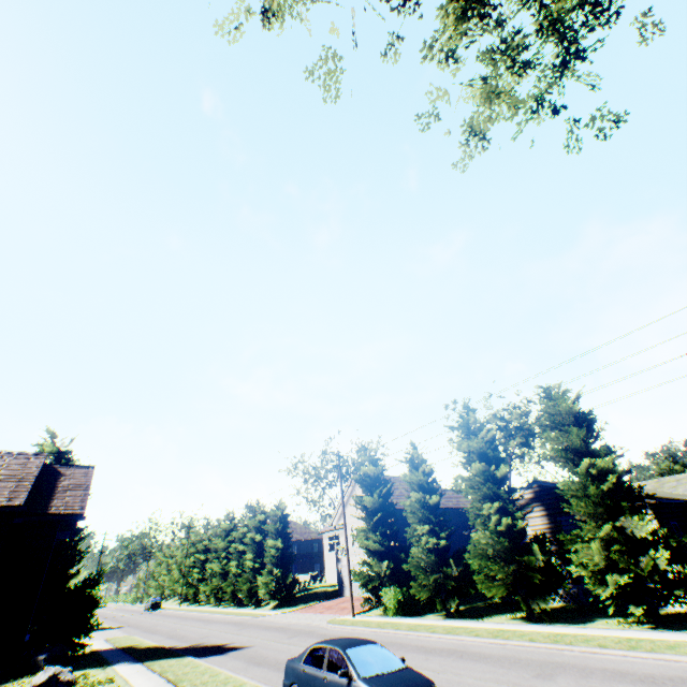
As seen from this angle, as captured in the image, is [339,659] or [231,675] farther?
[231,675]

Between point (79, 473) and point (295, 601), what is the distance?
3293 cm

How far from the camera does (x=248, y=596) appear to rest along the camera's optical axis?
135 ft

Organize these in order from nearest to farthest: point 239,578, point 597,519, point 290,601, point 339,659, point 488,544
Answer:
1. point 339,659
2. point 597,519
3. point 488,544
4. point 290,601
5. point 239,578

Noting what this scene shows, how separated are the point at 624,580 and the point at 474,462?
849 cm

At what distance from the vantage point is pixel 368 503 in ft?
91.2

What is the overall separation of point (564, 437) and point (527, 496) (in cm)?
743

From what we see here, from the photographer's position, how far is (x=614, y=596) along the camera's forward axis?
14.6m

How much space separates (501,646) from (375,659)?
341 inches

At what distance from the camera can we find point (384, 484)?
29.5 metres

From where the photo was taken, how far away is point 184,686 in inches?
523

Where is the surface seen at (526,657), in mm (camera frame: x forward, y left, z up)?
(12281, -6544, -11226)

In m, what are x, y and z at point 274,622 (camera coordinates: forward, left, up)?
(27.62, 5.57, -22.40)

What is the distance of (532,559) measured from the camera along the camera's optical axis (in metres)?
17.5

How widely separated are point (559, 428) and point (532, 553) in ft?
22.1

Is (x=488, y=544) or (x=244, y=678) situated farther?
(x=488, y=544)

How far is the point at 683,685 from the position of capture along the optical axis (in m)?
8.77

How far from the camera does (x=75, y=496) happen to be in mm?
12000

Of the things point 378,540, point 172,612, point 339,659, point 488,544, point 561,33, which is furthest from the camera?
point 172,612

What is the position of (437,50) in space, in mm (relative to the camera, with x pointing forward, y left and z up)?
(9727, -2660, 8283)

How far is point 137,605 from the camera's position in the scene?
7212 centimetres

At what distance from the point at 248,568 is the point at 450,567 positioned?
30.2m
